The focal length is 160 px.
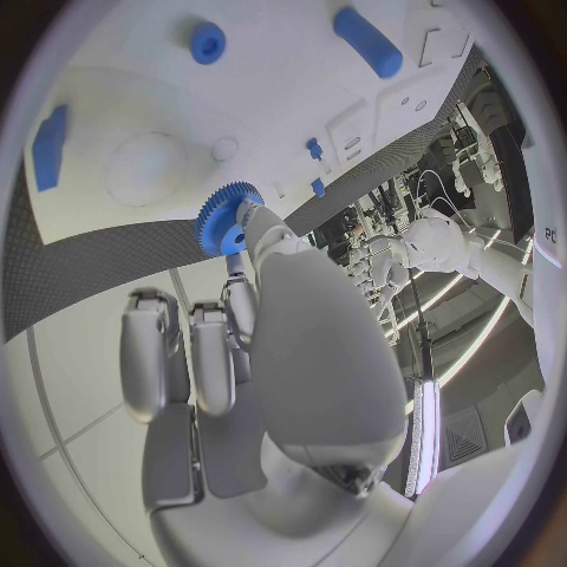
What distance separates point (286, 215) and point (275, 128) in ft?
0.798

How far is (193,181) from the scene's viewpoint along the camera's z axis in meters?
0.126

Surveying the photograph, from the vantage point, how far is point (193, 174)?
0.388 feet

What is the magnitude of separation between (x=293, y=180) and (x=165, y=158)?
182 mm

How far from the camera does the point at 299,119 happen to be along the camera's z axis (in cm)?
11.9

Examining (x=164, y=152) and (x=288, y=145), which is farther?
(x=288, y=145)

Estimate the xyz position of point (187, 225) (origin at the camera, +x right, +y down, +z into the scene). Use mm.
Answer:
(-124, -64, 193)

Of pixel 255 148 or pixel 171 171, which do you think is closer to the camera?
pixel 171 171

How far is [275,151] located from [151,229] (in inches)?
6.27

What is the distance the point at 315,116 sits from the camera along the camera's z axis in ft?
0.396

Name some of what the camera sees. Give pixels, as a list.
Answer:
- small blue toothed gear wheel (225, 217)

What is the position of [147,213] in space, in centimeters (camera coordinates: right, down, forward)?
(-12.7, -5.5, 12.0)

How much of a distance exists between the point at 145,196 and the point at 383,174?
0.598 meters

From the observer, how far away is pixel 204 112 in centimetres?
7.5

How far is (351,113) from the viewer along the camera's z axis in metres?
0.126

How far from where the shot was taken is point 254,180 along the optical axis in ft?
0.588

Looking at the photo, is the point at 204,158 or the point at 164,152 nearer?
the point at 164,152

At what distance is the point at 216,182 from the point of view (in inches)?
5.79
